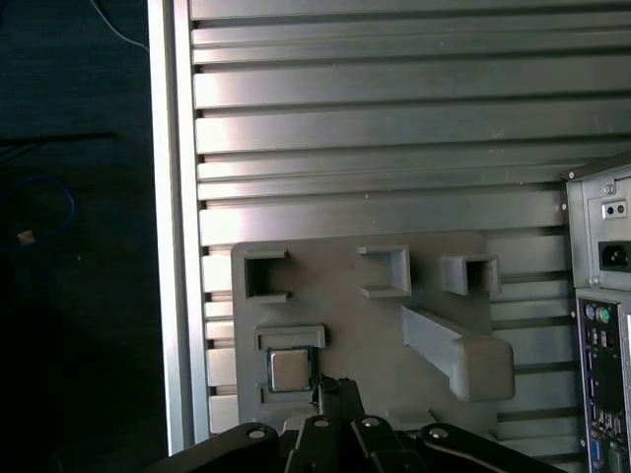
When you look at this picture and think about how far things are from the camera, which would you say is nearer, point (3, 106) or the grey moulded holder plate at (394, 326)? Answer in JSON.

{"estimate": "grey moulded holder plate at (394, 326)"}

